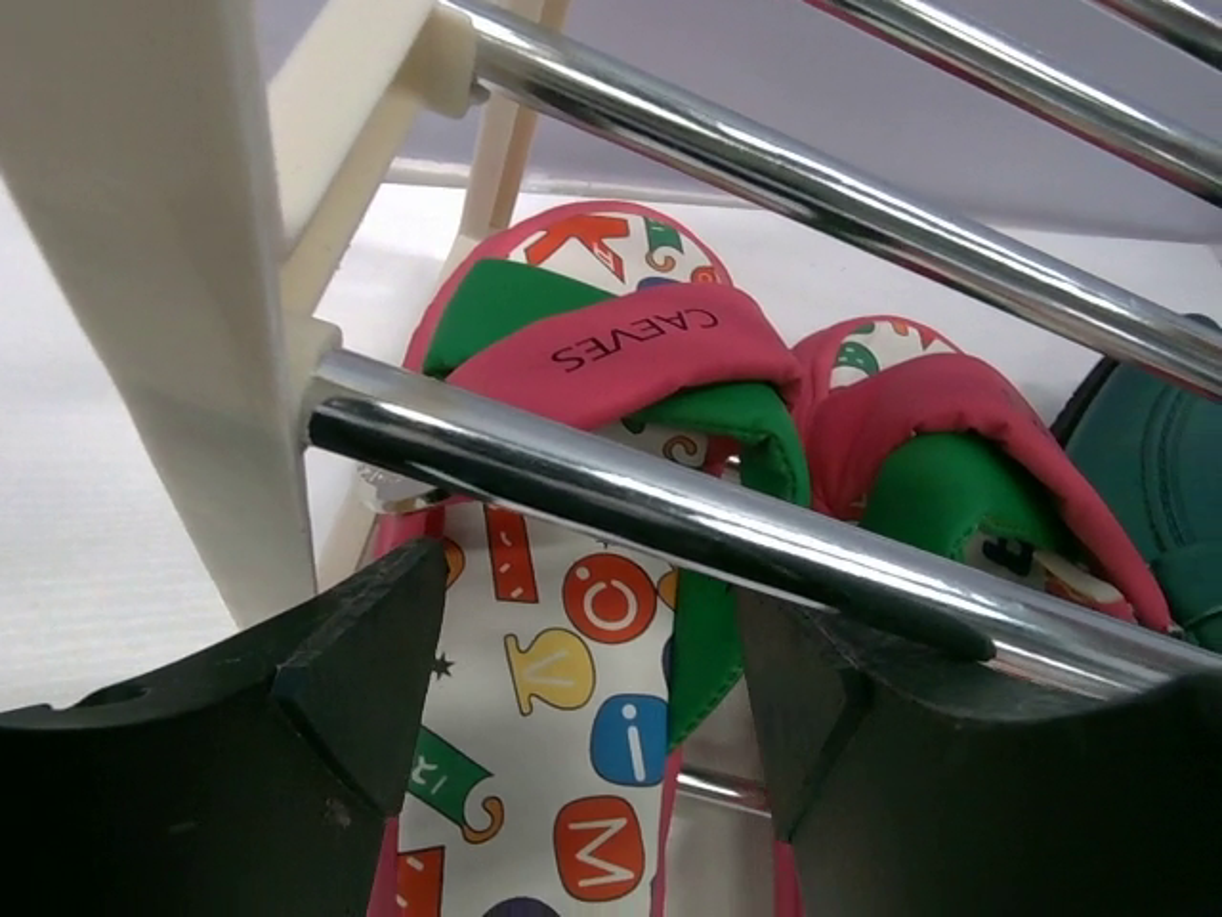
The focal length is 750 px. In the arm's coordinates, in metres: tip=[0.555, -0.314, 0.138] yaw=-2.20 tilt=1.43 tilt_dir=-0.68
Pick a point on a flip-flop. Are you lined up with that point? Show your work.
Flip-flop: pixel (520, 746)
Where the gripper would land if lowered straight down: (535, 621)
Offset right in the image ≈ -0.002 m
Offset up in the image ≈ -0.030 m
Image right, in the arm's axes = (cos(yaw), sin(yaw)) = (cos(-2.20), sin(-2.20)) = (-0.589, -0.808)
Image up, in the arm's axes = (-sin(yaw), cos(yaw)) = (0.808, -0.589)
Move = offset right × image right + offset up × image up = -0.002 × (-0.589, -0.808) + (-0.030) × (0.808, -0.589) = (-0.023, 0.019) m
Goal = tip + move = (0.555, -0.314) + (-0.023, 0.019) = (0.532, -0.295) m
Distance to move = √((-0.023)² + 0.019²) = 0.030 m
Lined up (within 0.02 m)? 0.030 ≥ 0.02, so no
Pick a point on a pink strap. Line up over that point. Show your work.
Pink strap: pixel (940, 392)
Where the gripper would land if lowered straight down: (535, 621)
Offset right in the image ≈ 0.099 m
Offset up in the image ≈ 0.060 m
Image right, in the arm's axes = (cos(yaw), sin(yaw)) = (cos(-2.20), sin(-2.20)) = (-0.589, -0.808)
Image up, in the arm's axes = (-sin(yaw), cos(yaw)) = (0.808, -0.589)
Move = offset right × image right + offset up × image up = 0.099 × (-0.589, -0.808) + 0.060 × (0.808, -0.589) = (-0.010, -0.115) m
Goal = tip + move = (0.555, -0.314) + (-0.010, -0.115) = (0.545, -0.429) m
Distance to move = √((-0.010)² + (-0.115)²) = 0.115 m
Lined up before the move (within 0.02 m)? 0.115 ≥ 0.02, so no
